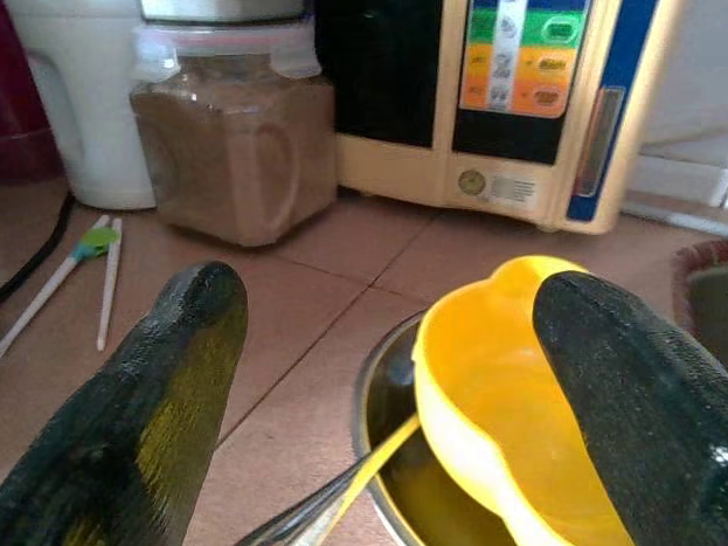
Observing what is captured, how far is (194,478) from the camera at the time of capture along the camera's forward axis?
75 millimetres

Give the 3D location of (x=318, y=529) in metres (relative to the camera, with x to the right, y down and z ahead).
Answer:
(-0.016, 0.093, 0.170)

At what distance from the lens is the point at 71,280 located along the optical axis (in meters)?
0.306

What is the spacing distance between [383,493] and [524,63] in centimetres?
25.8

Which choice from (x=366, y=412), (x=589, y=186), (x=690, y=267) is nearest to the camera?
(x=366, y=412)

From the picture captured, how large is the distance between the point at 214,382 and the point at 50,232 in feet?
1.145

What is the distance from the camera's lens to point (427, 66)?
0.312 meters

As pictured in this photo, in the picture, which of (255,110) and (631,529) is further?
(255,110)

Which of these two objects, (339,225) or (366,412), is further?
(339,225)

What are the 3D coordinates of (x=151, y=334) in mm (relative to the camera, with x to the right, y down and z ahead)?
(-33, 10, 72)

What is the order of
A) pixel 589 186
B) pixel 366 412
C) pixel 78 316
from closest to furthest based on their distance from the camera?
pixel 366 412, pixel 78 316, pixel 589 186

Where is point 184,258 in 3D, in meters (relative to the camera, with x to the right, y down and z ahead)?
(-0.126, -0.010, 0.330)

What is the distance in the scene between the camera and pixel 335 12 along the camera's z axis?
325 mm

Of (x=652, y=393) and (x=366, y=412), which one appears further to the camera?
(x=366, y=412)

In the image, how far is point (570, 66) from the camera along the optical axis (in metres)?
0.278

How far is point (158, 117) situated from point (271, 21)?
9.7cm

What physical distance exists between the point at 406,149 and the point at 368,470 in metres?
0.246

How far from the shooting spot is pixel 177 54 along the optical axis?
27.6cm

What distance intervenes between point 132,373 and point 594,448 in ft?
0.247

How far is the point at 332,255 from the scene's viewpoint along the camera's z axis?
1.108 ft

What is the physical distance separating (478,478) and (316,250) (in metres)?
0.226

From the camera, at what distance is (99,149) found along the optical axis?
0.354 metres

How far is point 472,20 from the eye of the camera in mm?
288
